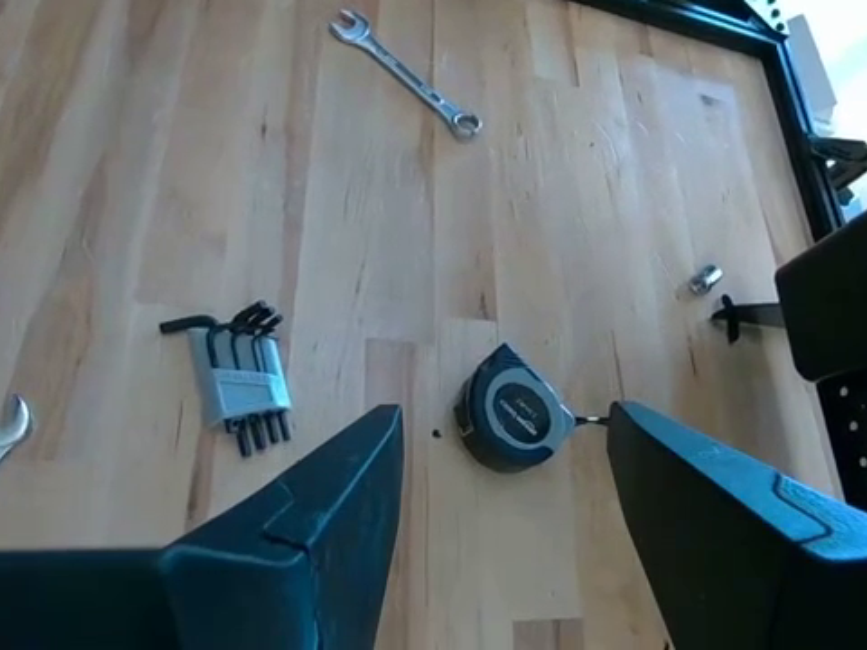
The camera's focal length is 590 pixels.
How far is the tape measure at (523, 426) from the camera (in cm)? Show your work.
Actual span ~ 6.4 cm
Edges: (466, 382), (555, 450)
Apparent span = sqrt((555 - 466)**2 + (450 - 382)**2) = 112 px
Depth = focal length * actual span / apparent span = 590 * 6.4 / 112 = 33.7 cm
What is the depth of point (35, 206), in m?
0.323
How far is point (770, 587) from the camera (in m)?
0.061
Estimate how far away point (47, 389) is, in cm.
29.2
